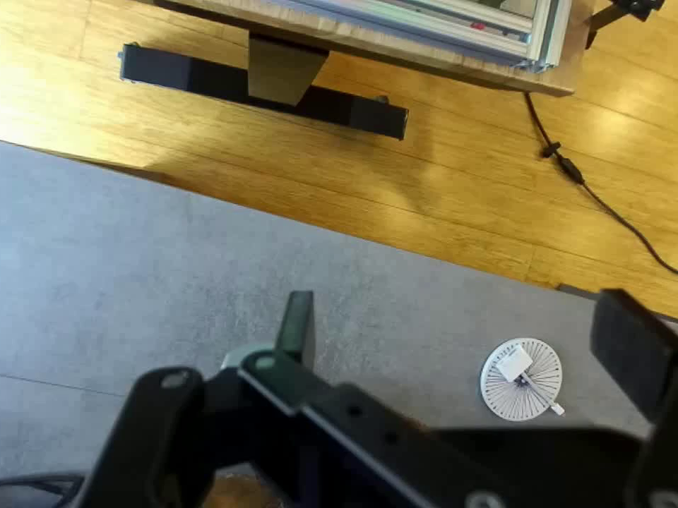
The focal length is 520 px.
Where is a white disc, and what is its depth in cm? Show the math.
Location: (512, 399)
Endpoints: (490, 409), (552, 347)
Size in pixels = √((552 - 490)² + (409 - 347)²) = 88 px
Physical size ≈ 10.5 cm
Distance from the camera = focal length · physical size / size in pixels = 520 · 10.5 / 88 = 62.0 cm
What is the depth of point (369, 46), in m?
0.541
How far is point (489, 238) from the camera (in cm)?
145.9
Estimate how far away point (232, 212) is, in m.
0.537
